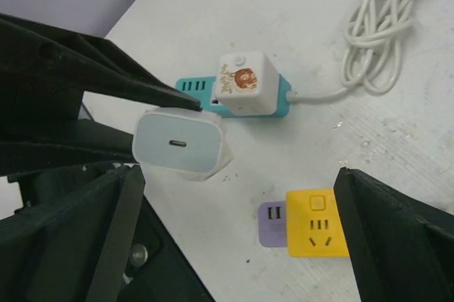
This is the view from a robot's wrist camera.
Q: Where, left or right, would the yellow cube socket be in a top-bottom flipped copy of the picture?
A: right
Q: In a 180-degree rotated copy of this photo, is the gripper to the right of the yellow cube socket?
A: yes
